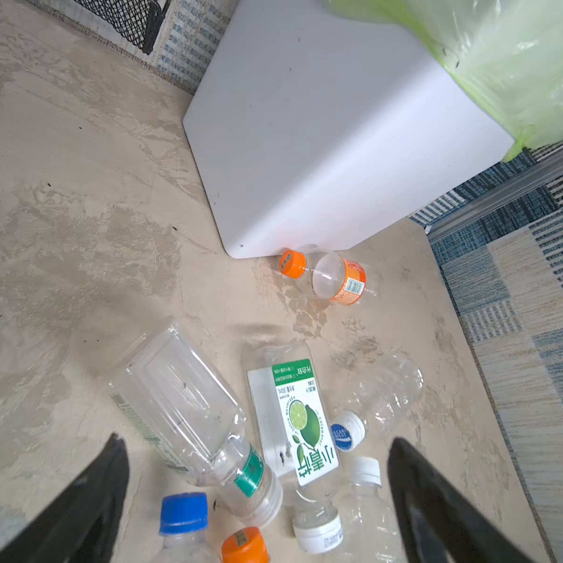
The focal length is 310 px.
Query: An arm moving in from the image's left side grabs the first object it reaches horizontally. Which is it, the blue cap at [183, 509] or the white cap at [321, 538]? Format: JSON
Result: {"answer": "the blue cap"}
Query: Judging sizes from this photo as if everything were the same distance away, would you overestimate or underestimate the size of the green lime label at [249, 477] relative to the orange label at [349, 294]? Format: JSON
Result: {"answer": "overestimate"}
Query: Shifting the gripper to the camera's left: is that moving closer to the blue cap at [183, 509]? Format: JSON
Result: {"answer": "yes"}
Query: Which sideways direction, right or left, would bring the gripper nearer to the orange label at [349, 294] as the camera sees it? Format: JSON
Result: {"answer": "right"}
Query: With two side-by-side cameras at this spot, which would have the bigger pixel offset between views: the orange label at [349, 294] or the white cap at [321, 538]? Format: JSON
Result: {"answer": "the white cap"}
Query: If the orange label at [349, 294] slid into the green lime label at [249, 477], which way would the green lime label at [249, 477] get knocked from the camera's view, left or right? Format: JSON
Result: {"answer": "left"}
